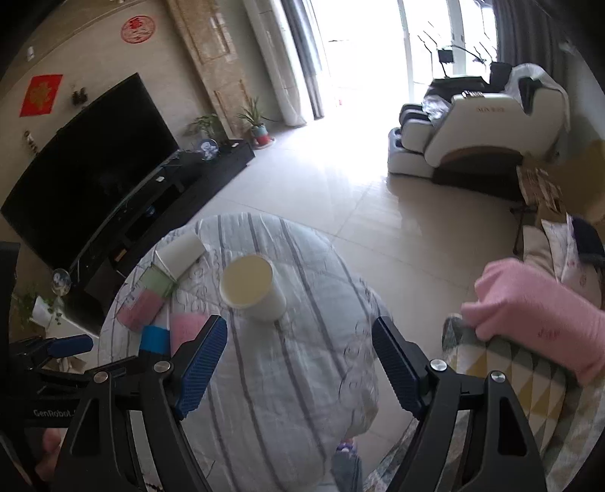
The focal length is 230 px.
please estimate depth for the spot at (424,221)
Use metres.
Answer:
1.27 m
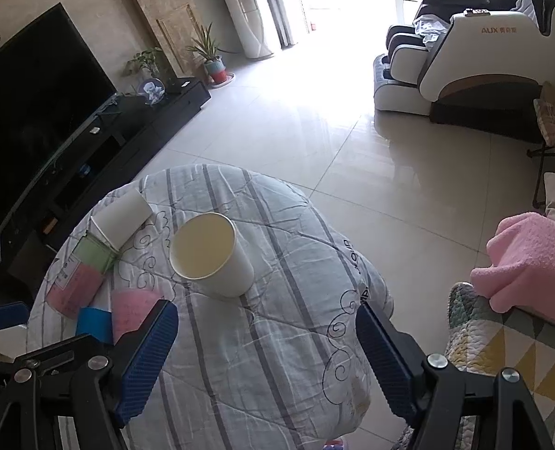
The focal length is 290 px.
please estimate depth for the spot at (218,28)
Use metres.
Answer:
2.28 m
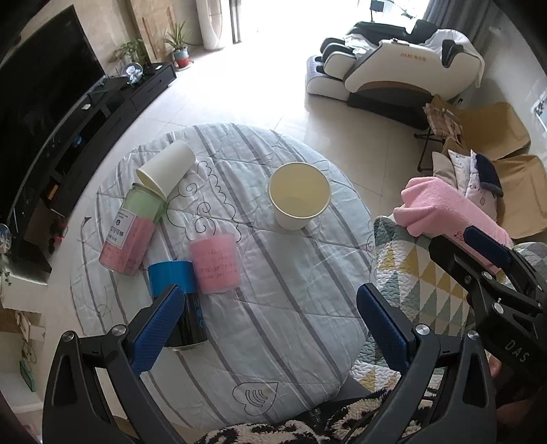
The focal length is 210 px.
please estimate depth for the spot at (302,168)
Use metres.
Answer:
0.25 m
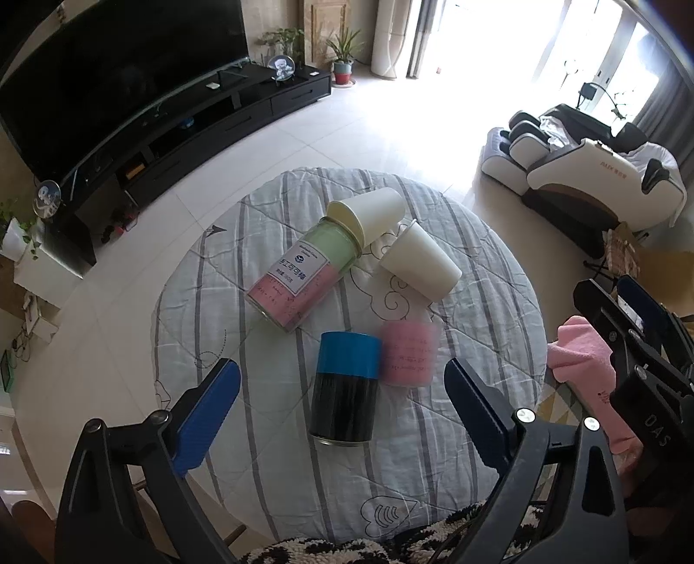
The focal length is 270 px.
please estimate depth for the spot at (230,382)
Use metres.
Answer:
0.10 m
